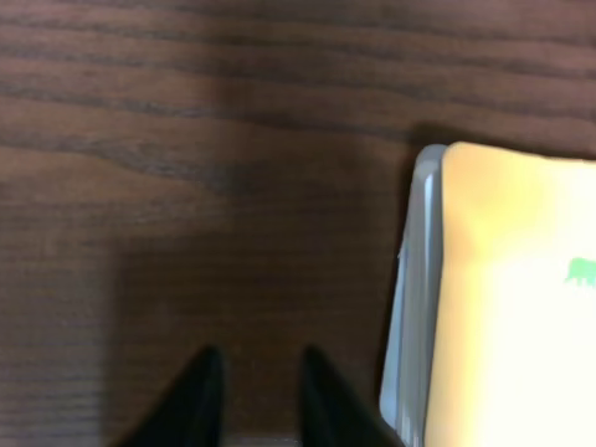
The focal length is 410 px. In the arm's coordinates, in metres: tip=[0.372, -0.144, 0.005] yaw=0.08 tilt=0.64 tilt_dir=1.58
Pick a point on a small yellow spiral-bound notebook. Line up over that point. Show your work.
Small yellow spiral-bound notebook: pixel (543, 361)
Where the gripper would land: (250, 357)
Gap right in the image: about 0.070 m
Gap up in the image: about 0.001 m
Image right, in the arm's axes = (cos(yaw), sin(yaw)) = (cos(0.08), sin(0.08)) = (0.997, 0.080)
Image up, in the arm's axes = (-sin(yaw), cos(yaw)) = (-0.080, 0.997)
Move = gap right * image right + gap up * image up = 0.070 * (0.997, 0.080) + 0.001 * (-0.080, 0.997) = (0.070, 0.007) m
Target = tip + move = (0.372, -0.144) + (0.070, 0.007) = (0.442, -0.137) m
Distance to move = sqrt(0.070^2 + 0.007^2) = 0.070 m
Already lined up (within 0.02 m)? 0.070 >= 0.02, so no
